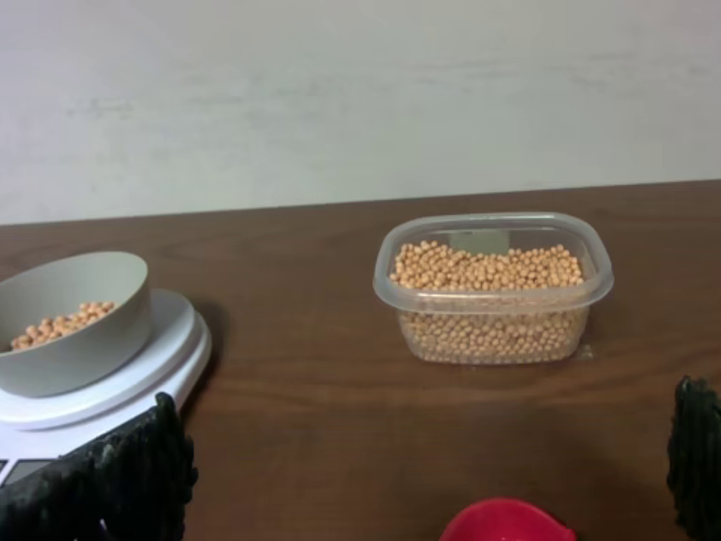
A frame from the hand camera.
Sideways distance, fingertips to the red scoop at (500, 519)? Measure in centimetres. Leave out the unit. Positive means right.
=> 3.7
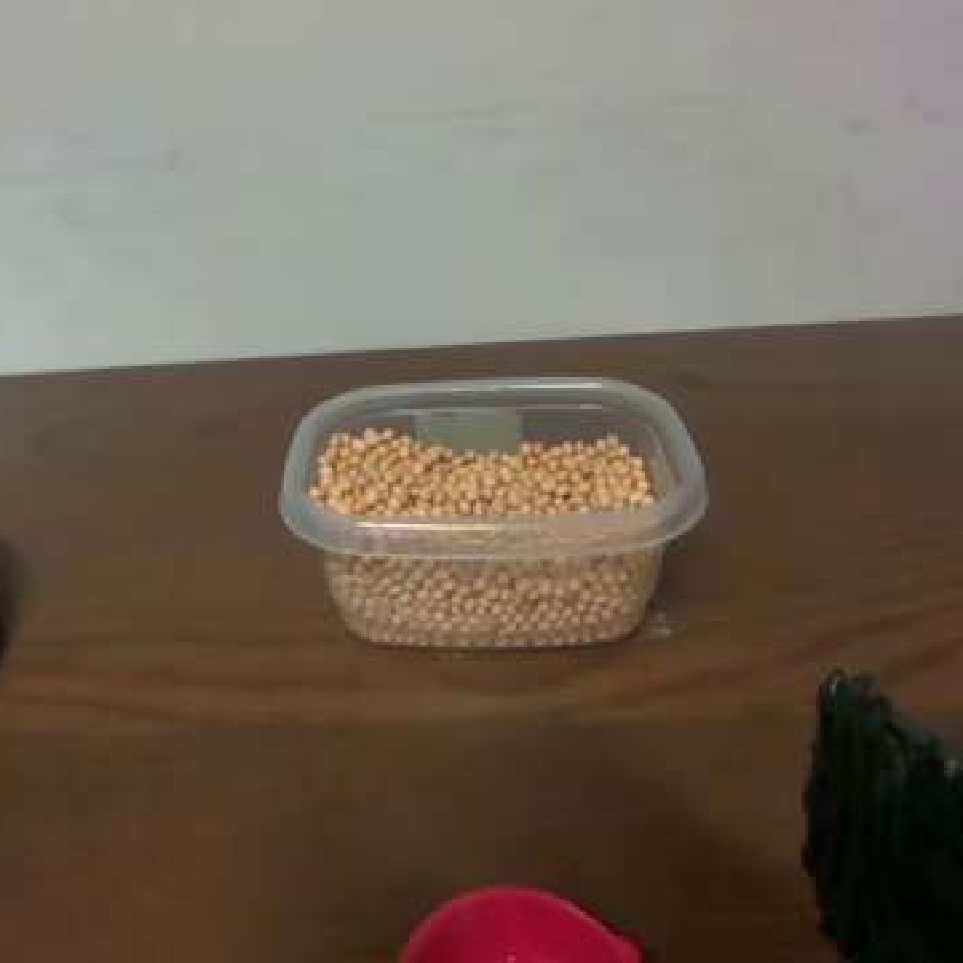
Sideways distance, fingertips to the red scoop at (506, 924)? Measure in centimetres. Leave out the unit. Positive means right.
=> 3.7
